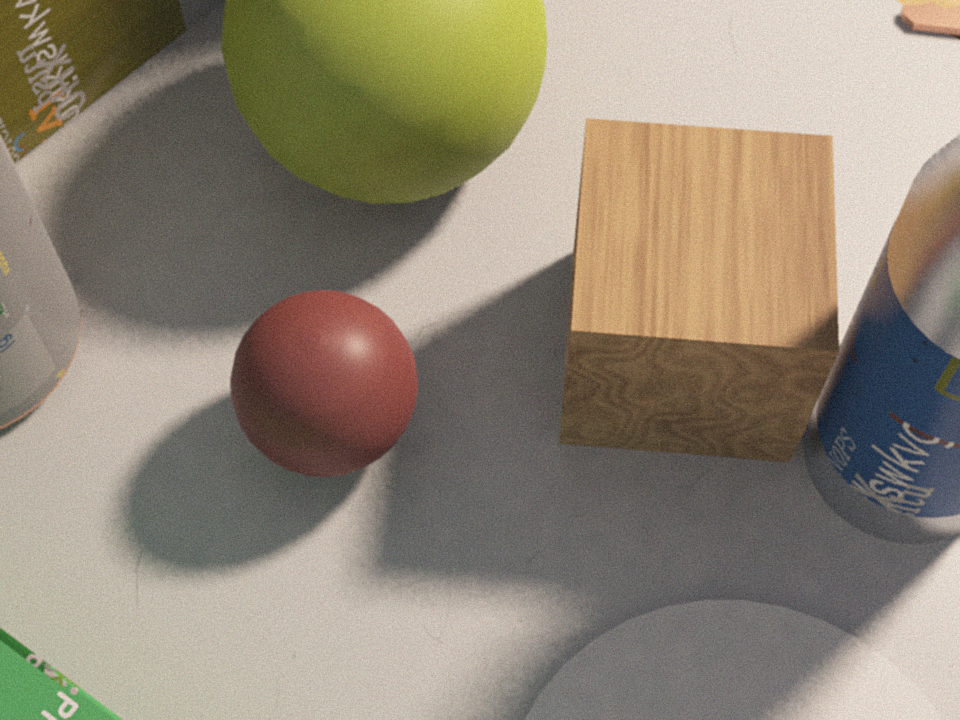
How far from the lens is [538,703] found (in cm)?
29.5

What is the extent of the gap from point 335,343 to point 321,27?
67mm

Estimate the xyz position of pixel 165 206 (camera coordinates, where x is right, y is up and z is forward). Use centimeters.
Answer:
(-7.7, 3.8, 35.8)

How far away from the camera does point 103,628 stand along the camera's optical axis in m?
0.307

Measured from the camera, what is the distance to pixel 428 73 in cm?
30.6

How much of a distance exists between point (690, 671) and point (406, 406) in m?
0.080

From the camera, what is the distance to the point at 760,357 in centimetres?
28.5

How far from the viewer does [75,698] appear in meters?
0.262

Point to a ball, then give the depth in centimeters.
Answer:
(323, 383), 29.3 centimeters

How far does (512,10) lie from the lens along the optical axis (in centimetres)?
31.5

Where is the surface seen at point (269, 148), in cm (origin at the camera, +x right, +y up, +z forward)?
(-4.8, 4.8, 33.2)

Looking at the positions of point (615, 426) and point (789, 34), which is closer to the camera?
point (615, 426)

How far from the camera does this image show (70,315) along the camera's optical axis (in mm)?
329

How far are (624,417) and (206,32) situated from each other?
6.28 inches

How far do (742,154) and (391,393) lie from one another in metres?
0.088

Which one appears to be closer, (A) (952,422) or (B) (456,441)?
(A) (952,422)

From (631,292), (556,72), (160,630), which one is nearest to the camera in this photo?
(631,292)

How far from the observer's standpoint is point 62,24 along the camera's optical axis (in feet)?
1.136
